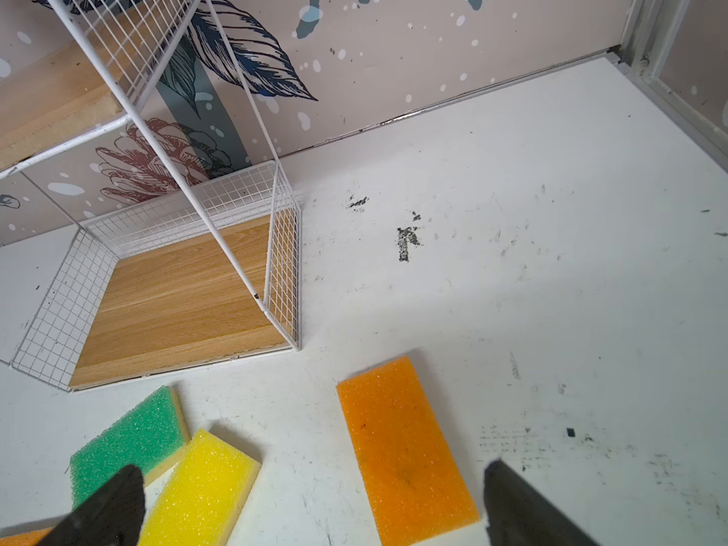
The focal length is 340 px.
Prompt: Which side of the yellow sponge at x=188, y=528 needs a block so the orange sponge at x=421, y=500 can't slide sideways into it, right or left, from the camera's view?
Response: right

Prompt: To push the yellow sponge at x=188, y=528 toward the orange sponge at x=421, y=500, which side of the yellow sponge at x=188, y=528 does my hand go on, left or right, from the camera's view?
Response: left

